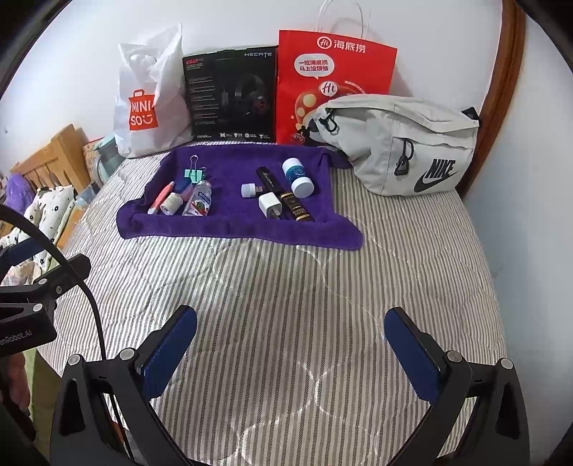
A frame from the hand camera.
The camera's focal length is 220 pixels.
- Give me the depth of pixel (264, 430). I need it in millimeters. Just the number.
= 174
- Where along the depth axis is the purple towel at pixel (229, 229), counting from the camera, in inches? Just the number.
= 12.0
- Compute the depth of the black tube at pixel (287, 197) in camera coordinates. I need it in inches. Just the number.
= 13.9
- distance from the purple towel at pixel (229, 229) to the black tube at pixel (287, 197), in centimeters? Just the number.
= 11.0
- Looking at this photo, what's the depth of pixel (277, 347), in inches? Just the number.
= 9.2
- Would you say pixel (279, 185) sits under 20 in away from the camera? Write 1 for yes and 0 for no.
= 1
